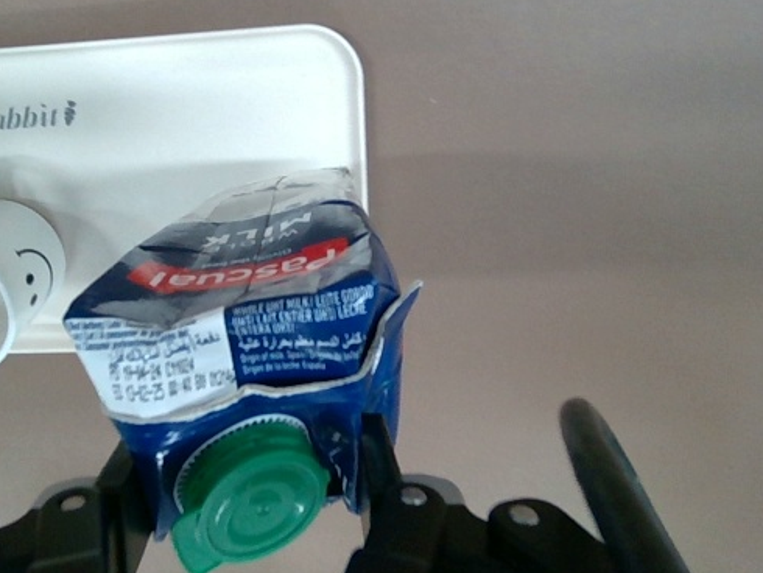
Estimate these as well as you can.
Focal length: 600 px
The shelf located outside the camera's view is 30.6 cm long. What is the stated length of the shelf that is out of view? 30.6 cm
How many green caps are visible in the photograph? One
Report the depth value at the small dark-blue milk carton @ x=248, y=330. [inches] 5 inches.
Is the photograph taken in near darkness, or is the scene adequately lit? Adequately lit
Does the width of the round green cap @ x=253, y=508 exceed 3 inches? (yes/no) No
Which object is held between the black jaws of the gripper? A milk carton
